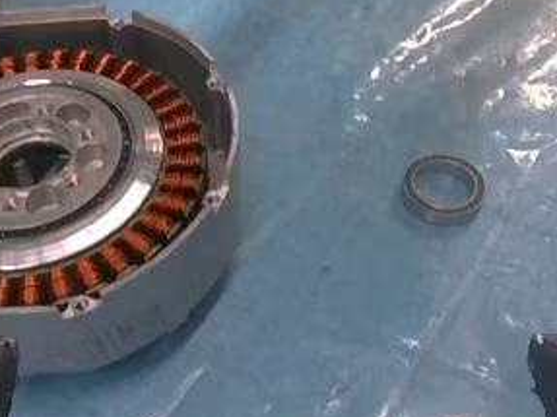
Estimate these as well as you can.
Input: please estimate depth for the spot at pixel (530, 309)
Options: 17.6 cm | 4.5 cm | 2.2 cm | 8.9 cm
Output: 17.6 cm
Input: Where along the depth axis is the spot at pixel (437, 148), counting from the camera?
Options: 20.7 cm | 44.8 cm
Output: 20.7 cm
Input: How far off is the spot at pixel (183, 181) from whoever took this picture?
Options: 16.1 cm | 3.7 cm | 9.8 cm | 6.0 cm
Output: 16.1 cm
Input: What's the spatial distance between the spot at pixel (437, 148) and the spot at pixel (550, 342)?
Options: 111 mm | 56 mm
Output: 111 mm
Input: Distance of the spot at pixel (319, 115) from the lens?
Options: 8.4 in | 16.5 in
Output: 8.4 in
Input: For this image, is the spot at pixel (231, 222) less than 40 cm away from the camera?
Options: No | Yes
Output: Yes
